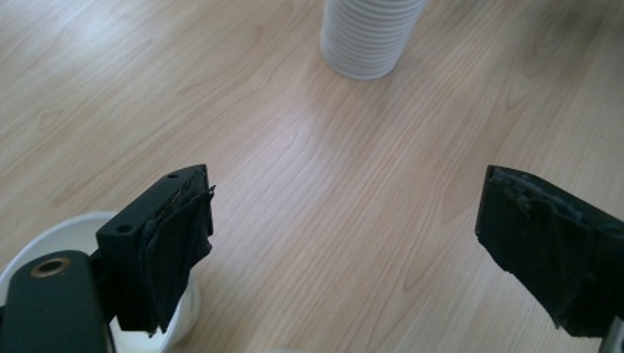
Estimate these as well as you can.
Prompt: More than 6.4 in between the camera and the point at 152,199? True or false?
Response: false

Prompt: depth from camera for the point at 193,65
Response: 267 mm

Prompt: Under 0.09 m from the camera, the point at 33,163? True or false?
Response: false

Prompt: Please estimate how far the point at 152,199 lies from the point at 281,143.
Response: 175 mm

